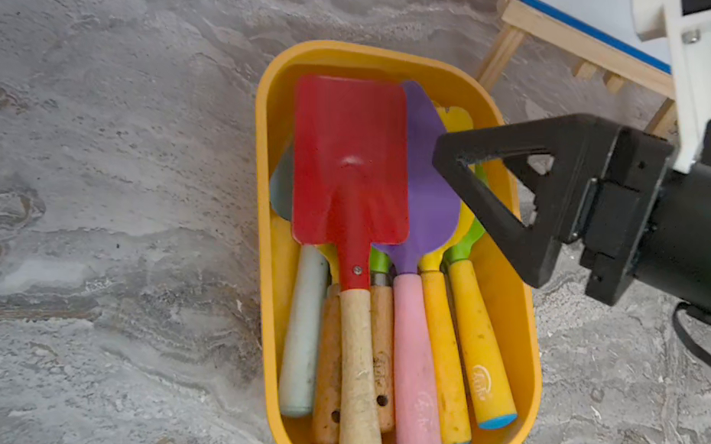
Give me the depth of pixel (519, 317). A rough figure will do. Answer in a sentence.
Pixel (519, 317) lies at roughly 12in from the camera.

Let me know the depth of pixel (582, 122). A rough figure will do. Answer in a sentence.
Measured from the camera, pixel (582, 122) is 7in away.

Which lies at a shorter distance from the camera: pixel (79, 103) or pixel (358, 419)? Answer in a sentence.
Comparing pixel (79, 103) and pixel (358, 419), the smaller distance from the camera belongs to pixel (358, 419).

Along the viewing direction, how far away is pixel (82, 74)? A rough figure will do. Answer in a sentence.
As far as I can tell, pixel (82, 74) is 14in from the camera.

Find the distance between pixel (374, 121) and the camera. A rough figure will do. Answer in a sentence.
The depth of pixel (374, 121) is 12in.

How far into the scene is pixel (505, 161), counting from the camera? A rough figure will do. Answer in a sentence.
Looking through the camera, pixel (505, 161) is about 9in away.

